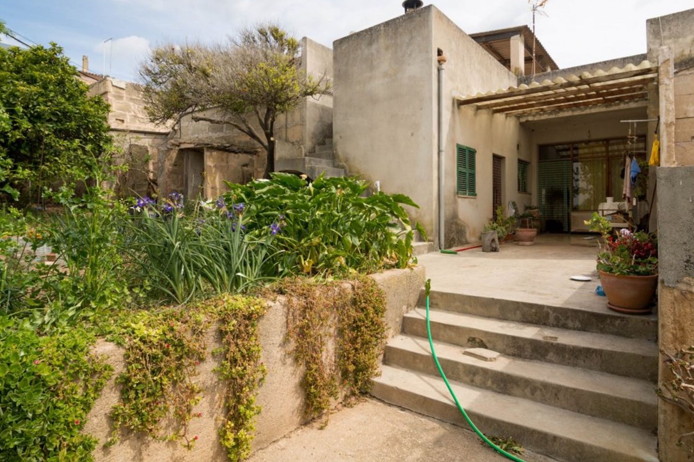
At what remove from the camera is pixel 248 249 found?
3.02 metres

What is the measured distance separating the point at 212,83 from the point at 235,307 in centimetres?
817

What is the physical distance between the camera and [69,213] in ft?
8.30

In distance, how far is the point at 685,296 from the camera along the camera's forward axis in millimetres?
1989

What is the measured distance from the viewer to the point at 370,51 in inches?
318

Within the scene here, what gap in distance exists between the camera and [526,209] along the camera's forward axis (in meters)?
10.8

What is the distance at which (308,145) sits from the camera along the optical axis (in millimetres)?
9508

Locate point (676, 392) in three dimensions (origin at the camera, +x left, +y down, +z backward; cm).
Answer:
(-172, 84, -199)

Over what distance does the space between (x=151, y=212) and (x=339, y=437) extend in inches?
83.1

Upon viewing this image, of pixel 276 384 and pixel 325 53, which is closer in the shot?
pixel 276 384

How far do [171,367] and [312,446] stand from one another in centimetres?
107

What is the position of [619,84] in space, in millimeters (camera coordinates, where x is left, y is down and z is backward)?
(-4836, -2601, -6561)

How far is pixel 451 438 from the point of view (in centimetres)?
262

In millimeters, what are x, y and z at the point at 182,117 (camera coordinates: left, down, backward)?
(4782, -3346, -11904)

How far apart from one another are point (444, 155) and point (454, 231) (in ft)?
5.08

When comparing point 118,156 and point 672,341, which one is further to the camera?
point 118,156

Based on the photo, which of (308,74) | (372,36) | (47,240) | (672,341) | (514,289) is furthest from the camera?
(308,74)

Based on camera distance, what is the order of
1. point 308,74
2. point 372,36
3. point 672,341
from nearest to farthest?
1. point 672,341
2. point 372,36
3. point 308,74

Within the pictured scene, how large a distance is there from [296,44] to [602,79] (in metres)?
6.91

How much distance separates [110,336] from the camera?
200 cm

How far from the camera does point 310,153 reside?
950cm

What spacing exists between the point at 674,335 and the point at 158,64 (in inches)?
478

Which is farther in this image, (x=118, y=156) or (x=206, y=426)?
(x=118, y=156)
